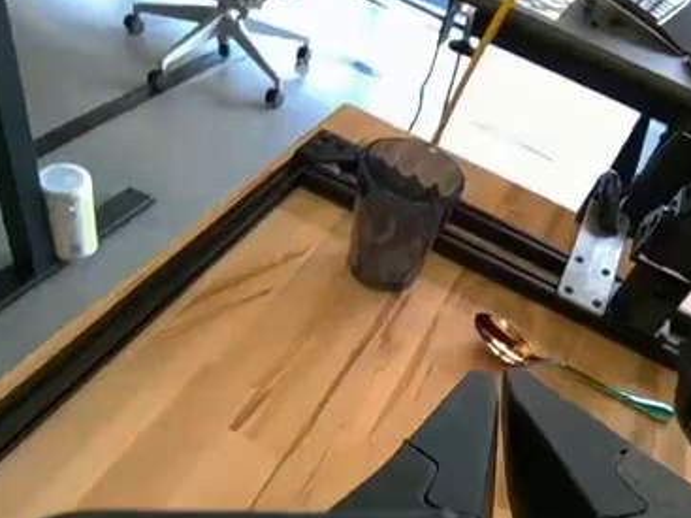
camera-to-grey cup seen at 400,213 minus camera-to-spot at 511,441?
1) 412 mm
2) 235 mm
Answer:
1)
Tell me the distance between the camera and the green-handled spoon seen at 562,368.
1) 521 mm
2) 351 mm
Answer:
1)
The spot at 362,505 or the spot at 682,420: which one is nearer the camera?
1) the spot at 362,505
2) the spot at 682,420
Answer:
1)
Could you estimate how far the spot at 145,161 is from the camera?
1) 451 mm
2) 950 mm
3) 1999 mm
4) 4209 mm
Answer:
3)
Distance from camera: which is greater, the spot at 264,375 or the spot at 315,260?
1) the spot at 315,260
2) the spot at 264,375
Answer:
1)
